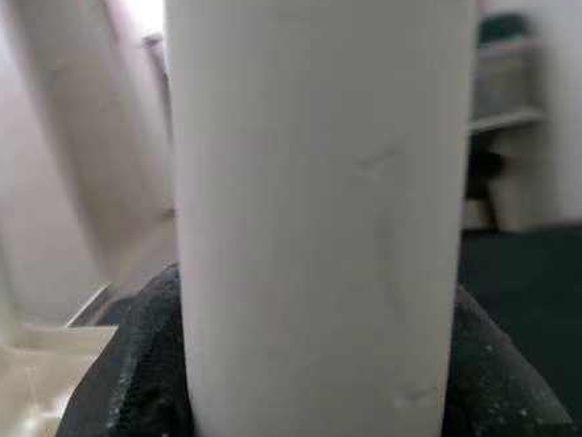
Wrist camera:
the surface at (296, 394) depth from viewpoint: 5.7 cm
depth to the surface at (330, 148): 5.6 cm
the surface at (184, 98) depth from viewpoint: 6.0 cm
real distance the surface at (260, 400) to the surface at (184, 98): 3.4 cm
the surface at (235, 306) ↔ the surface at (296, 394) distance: 1.1 cm
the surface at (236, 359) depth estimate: 5.7 cm
